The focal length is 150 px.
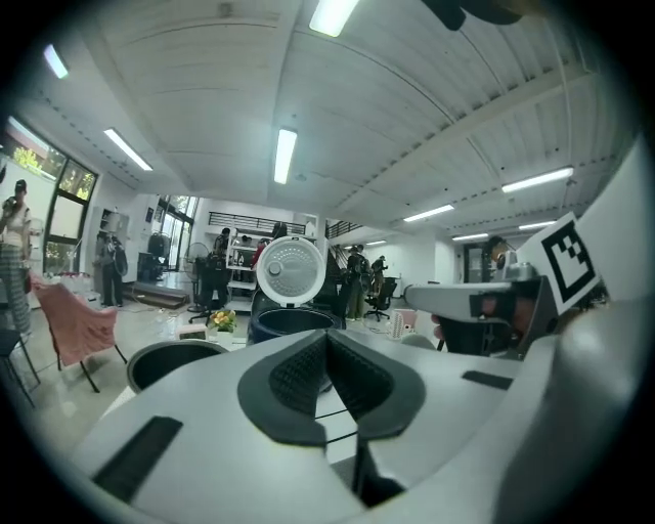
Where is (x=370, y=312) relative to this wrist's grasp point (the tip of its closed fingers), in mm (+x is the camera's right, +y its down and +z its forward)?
(1197, 1437, 3745)

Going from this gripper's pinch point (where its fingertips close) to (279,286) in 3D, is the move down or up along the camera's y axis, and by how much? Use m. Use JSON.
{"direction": "down", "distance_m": 0.061}

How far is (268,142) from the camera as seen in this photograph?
1.82 metres

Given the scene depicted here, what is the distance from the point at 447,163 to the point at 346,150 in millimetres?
1639

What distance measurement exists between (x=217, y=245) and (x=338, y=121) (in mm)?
3455

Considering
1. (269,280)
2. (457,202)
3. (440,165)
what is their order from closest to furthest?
(269,280) < (440,165) < (457,202)

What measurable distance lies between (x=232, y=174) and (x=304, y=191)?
1.61m

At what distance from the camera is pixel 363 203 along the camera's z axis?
3.74m

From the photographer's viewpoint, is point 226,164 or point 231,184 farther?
point 231,184

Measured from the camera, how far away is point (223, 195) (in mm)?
3209

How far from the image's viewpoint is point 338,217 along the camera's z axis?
4360mm

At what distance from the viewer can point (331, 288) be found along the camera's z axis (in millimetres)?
2921

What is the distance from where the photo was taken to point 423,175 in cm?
230.2

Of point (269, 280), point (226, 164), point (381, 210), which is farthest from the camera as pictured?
point (381, 210)

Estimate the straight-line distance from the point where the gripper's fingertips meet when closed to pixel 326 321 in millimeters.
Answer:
413

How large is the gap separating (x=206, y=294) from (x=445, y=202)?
17.140ft

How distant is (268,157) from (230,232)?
1.76m

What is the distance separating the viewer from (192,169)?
2310mm

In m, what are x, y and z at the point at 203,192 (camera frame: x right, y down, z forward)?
(-2.966, -1.545, 3.014)

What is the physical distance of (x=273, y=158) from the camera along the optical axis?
6.925 ft

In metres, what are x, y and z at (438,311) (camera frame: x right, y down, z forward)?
(0.104, 0.051, 0.119)

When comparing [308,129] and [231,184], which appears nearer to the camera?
[308,129]

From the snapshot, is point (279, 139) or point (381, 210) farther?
point (381, 210)

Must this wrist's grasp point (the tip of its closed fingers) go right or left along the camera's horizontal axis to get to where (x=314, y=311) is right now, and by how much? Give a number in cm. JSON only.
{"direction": "left", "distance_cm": 4.7}

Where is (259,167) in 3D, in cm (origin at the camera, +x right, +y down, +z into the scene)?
(-119.6, -162.1, 245.2)

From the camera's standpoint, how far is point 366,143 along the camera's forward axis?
6.051 feet

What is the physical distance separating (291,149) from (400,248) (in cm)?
516.0
